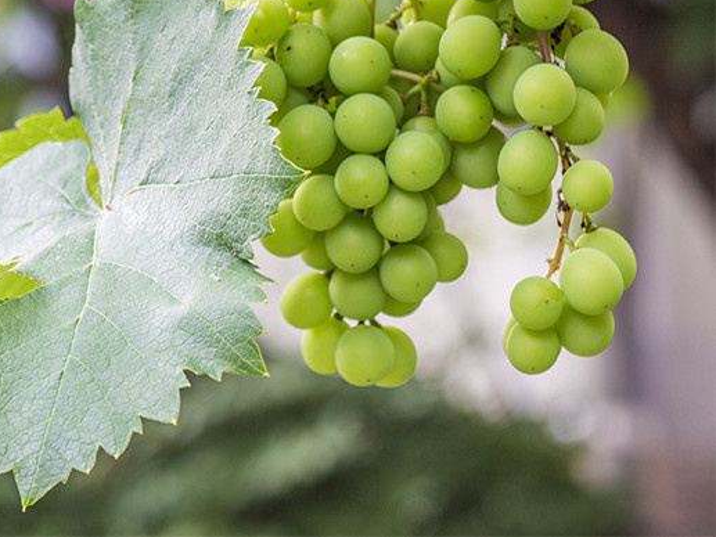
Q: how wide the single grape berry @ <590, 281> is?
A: I'd put it at 1.6cm.
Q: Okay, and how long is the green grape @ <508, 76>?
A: Around 1.7cm, longest side.
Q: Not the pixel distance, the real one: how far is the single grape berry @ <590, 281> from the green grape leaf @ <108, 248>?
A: About 11.2cm apart.
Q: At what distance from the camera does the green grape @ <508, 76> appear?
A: Close to 28.9cm.
